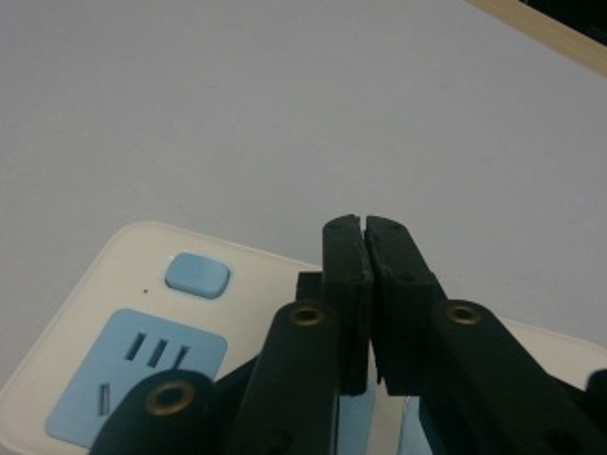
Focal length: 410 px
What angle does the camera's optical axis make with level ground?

53°.

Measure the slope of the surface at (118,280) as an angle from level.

1°.

